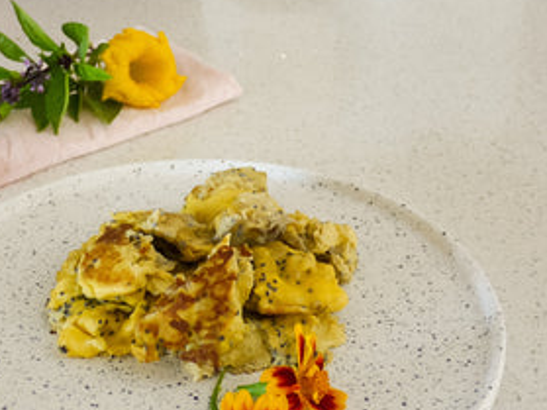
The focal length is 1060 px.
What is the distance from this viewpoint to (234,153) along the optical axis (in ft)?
2.54

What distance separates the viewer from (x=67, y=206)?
676 millimetres

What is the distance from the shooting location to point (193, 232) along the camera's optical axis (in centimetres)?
59

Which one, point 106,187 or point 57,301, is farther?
point 106,187

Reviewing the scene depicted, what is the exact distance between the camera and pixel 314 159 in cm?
77

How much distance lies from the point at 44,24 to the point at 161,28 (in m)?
0.11

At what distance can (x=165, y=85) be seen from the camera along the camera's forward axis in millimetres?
816

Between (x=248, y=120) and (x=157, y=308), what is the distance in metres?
0.31

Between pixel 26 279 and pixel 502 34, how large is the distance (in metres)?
0.55

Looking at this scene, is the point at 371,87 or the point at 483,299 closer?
the point at 483,299

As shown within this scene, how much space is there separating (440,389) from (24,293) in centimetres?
23

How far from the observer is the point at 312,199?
689mm

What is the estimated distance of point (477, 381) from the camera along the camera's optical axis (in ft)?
1.76

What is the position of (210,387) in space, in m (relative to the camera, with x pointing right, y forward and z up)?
(-0.03, 0.53, -0.09)

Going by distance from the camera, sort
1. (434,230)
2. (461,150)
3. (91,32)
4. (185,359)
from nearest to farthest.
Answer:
(185,359), (434,230), (461,150), (91,32)

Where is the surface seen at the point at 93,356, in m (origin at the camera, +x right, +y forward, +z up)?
(-0.09, 0.55, -0.08)

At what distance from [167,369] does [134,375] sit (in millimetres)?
17

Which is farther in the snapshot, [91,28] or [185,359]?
[91,28]

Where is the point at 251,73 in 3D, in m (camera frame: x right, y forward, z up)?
(-0.02, 0.90, 0.11)

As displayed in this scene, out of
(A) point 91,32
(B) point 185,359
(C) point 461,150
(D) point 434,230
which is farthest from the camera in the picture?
(A) point 91,32

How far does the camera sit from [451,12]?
103 centimetres

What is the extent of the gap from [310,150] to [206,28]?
0.26 m

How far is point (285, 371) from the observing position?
1.65ft
